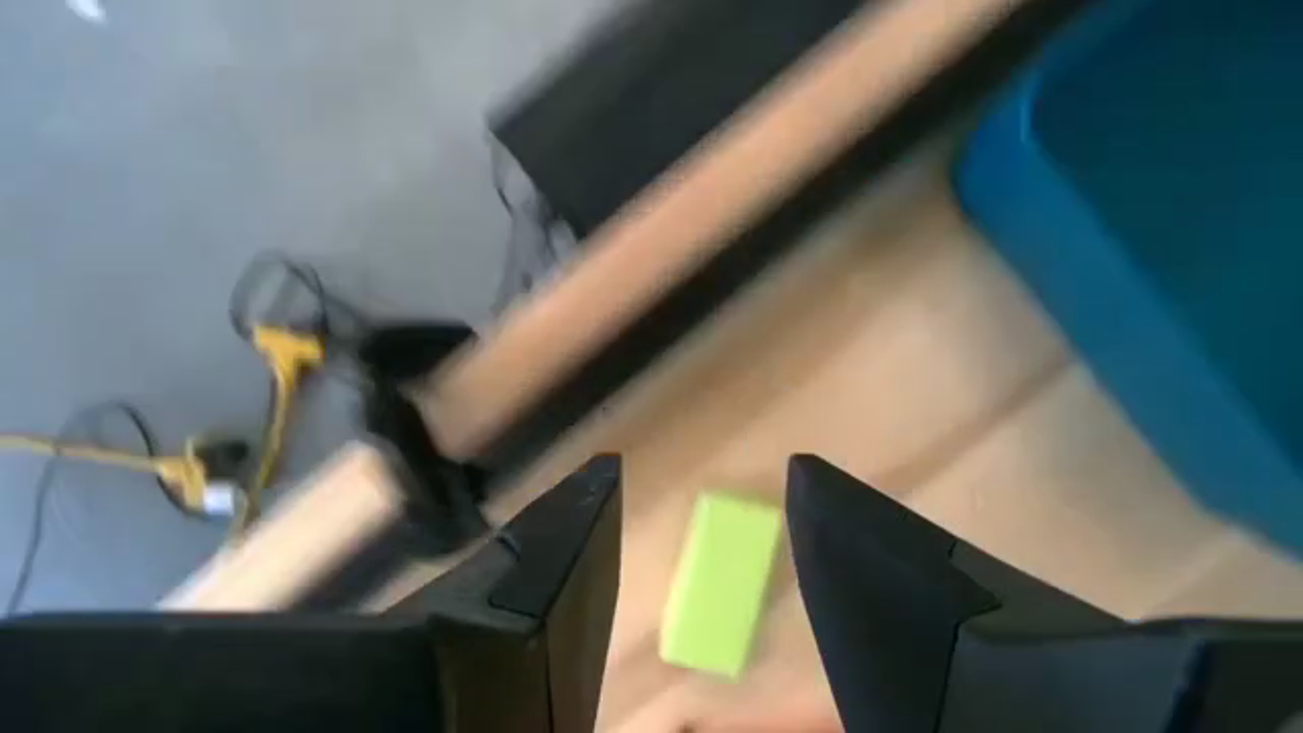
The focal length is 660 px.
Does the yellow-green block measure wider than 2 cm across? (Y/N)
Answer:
Y
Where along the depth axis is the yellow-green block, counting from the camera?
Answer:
22.4 cm
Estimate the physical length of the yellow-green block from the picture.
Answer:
6.3 cm
